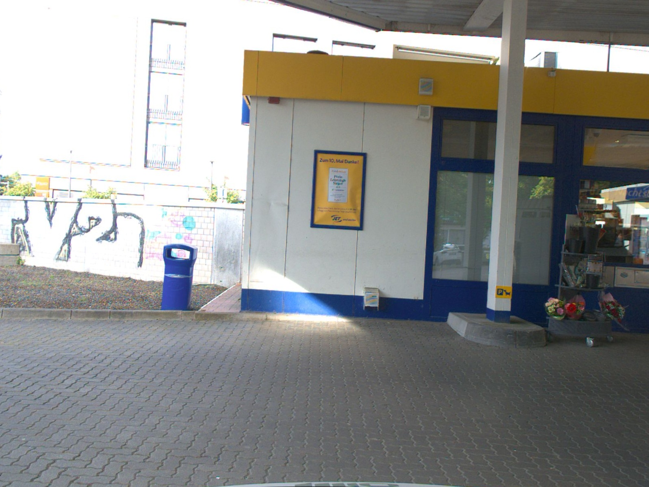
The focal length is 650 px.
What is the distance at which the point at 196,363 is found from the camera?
6.65 metres

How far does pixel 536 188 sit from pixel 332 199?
115 inches

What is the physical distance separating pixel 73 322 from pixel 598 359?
6.69 metres

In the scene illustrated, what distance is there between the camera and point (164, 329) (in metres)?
8.52

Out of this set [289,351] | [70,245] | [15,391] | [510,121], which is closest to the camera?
[15,391]

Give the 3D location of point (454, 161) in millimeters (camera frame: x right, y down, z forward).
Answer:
(1829, -1103, 9293)

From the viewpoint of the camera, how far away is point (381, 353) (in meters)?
7.38

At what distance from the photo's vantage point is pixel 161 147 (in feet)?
129

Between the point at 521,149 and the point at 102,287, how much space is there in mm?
8091

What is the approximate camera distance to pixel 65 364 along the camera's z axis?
660cm

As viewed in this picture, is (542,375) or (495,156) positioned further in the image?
(495,156)

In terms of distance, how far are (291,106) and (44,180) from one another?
30.8 meters

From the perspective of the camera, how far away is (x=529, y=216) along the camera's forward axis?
937cm

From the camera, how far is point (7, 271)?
1589cm

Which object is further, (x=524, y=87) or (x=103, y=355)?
(x=524, y=87)

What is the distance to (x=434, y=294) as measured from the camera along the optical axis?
932cm

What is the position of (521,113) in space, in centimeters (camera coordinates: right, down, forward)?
(250, -157, 836)

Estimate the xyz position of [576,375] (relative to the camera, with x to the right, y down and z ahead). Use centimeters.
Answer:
(255, 127, 668)

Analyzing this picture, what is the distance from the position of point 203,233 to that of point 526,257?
7.41 metres

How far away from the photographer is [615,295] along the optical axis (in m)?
8.66

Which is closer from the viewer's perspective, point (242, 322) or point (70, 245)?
point (242, 322)

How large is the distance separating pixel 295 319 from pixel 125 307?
8.87 feet

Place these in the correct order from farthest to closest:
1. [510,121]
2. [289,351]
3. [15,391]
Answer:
1. [510,121]
2. [289,351]
3. [15,391]
